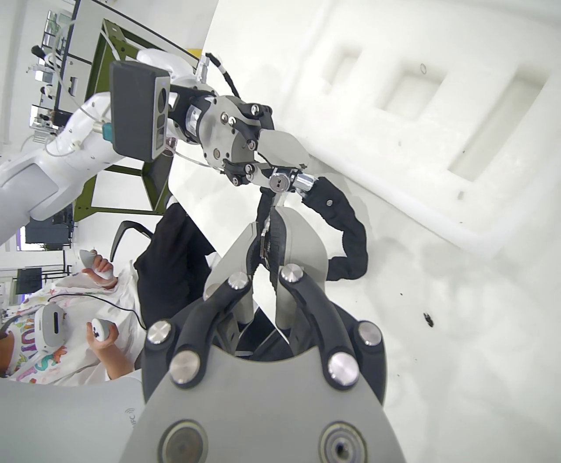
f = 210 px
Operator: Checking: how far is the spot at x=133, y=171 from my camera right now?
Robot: About 117.1 cm from the camera.
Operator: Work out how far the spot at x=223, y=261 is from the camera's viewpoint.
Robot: Around 10.0 cm.
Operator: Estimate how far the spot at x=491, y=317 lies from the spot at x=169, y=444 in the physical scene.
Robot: Straight line: 27.3 cm.
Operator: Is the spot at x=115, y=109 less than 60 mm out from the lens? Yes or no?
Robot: No.
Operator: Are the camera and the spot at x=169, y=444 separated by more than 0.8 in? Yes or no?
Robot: Yes.
